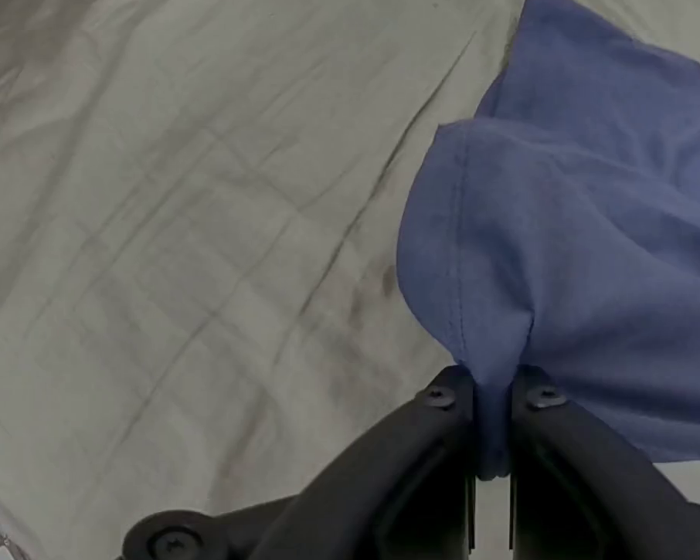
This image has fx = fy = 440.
Looking at this photo, what's the depth of pixel (x=306, y=458)? (in centimetres) Digits only.
19.3

does pixel (x=342, y=11) sit further than 40 centimetres away from the lens
Yes or no?
No.

Is pixel (x=147, y=53) farther from the camera than pixel (x=684, y=65), or is it the other way around?
pixel (x=147, y=53)

Estimate the true distance between pixel (x=684, y=65) and pixel (x=395, y=197). (in centimetres) Digits only.
23.2

